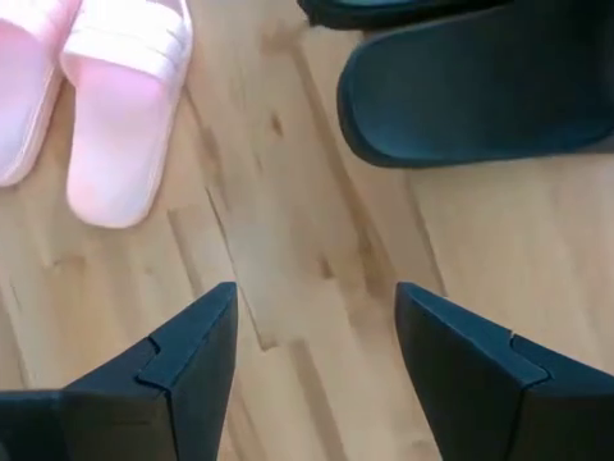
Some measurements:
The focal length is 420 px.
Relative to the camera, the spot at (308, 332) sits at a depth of 397 mm.
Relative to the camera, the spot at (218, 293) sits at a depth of 100 mm.
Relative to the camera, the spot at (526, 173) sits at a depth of 408 mm.
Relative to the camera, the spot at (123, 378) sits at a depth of 61 mm.
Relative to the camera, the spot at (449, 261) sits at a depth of 404 mm.
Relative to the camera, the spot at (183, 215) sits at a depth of 396 mm.
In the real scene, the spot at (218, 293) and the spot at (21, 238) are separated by 386 mm, point to point.
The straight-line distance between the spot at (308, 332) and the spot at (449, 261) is 150 mm.
